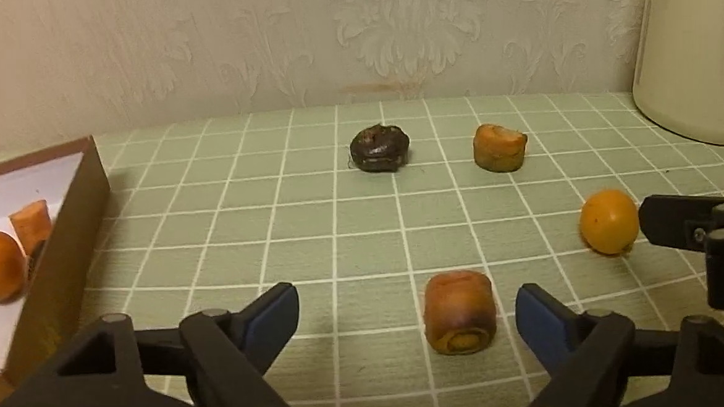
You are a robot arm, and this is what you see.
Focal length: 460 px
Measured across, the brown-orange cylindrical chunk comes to 2.9 centimetres.
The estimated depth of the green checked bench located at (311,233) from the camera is 25.5 centimetres.
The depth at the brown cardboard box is 18.5 centimetres.
